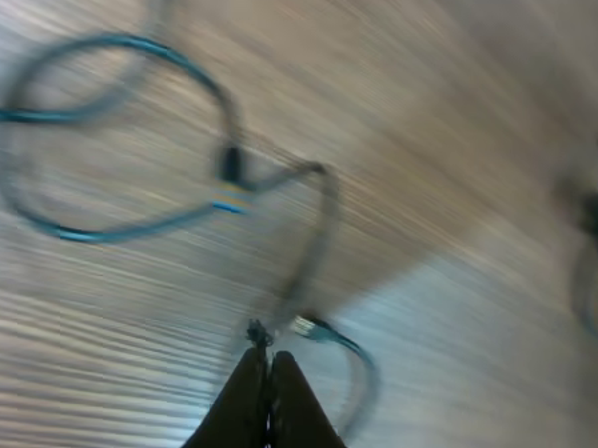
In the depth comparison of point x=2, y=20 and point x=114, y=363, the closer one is point x=2, y=20.
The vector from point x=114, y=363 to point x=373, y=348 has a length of 0.198 m.
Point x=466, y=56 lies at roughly 0.332 m from the camera.
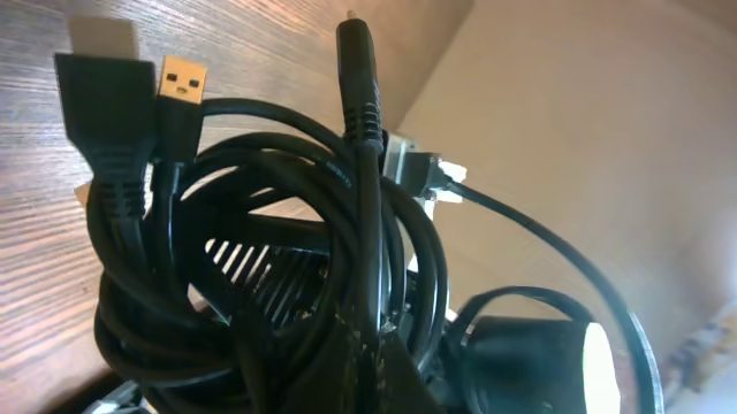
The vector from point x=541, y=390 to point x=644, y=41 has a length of 0.803 m.
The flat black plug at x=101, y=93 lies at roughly 0.099 m from the camera.
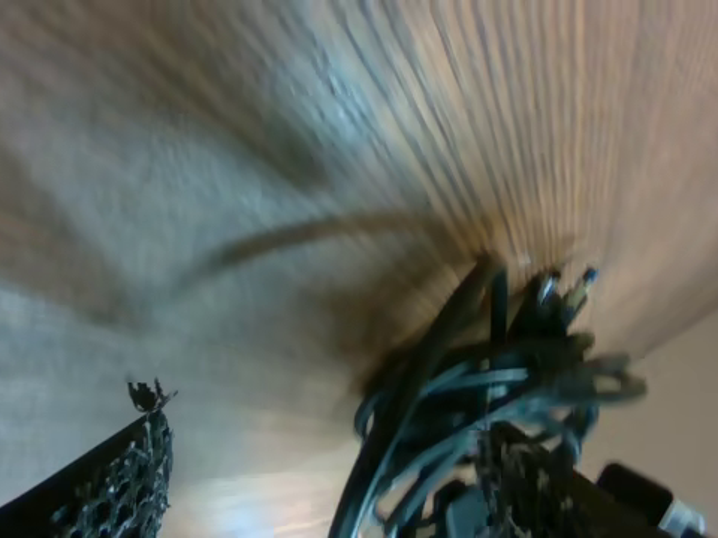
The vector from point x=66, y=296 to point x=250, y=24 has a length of 0.053 m.
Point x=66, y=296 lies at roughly 0.078 m from the camera.
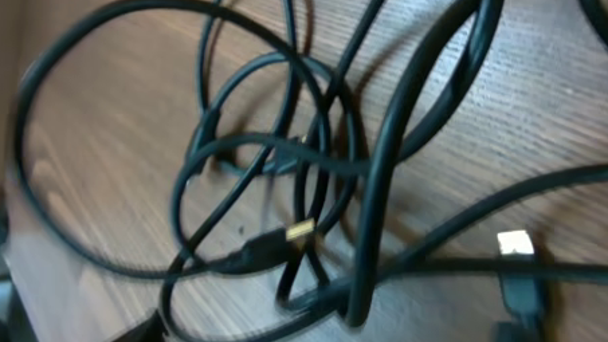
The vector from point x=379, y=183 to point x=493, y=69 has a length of 0.086 m.
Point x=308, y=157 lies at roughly 0.174 m from the camera.
